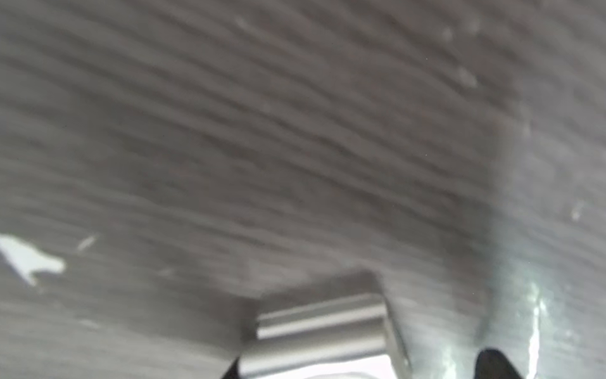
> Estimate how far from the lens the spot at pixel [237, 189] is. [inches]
2.5
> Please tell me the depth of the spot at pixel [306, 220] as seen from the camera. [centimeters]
6.7
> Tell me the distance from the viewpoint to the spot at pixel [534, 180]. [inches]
2.4
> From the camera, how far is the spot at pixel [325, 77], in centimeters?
5.0
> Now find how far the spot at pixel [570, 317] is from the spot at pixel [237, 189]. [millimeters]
74
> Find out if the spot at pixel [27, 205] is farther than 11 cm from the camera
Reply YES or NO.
NO.
